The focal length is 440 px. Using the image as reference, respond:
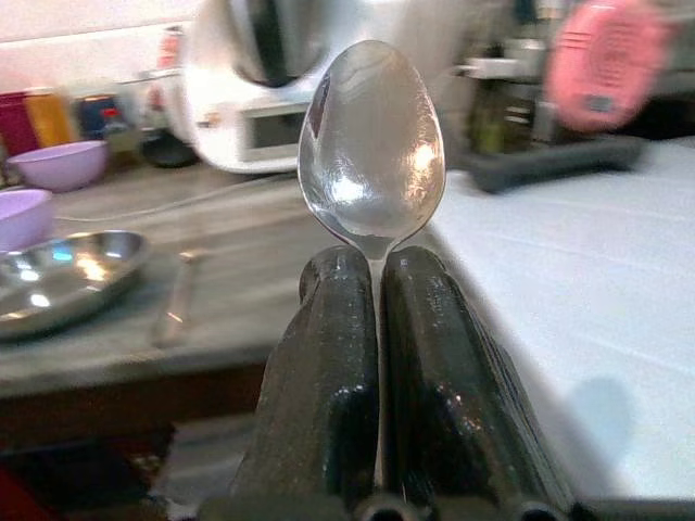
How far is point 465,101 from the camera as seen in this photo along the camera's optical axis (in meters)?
0.862

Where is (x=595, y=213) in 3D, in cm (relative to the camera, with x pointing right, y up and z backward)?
(21.2, 3.5, -37.4)

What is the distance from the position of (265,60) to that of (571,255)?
46.3 cm

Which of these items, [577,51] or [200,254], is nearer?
[200,254]

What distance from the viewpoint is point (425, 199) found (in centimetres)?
11.7

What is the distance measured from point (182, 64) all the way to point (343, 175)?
2.028ft

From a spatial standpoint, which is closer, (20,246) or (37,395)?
(37,395)

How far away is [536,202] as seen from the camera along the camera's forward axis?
1.360ft

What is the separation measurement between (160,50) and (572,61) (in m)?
0.653

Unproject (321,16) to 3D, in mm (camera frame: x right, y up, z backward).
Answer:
(-36, 339, -627)

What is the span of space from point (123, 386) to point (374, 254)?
23.5 cm

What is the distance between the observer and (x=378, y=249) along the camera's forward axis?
0.116m

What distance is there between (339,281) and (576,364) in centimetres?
17.5

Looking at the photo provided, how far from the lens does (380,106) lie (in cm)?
12.1

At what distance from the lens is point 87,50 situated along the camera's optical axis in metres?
0.769

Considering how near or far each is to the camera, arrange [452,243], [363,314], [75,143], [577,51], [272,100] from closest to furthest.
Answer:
1. [363,314]
2. [452,243]
3. [577,51]
4. [272,100]
5. [75,143]

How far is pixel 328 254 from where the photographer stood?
10.4cm

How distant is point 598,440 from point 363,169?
14.2 cm

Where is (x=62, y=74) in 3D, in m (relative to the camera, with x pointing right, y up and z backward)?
(-0.506, 0.321, -0.782)

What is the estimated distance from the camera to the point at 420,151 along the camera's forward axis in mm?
119

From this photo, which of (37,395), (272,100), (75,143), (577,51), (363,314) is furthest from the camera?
(75,143)

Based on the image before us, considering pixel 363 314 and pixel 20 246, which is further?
pixel 20 246

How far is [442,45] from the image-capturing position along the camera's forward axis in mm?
819
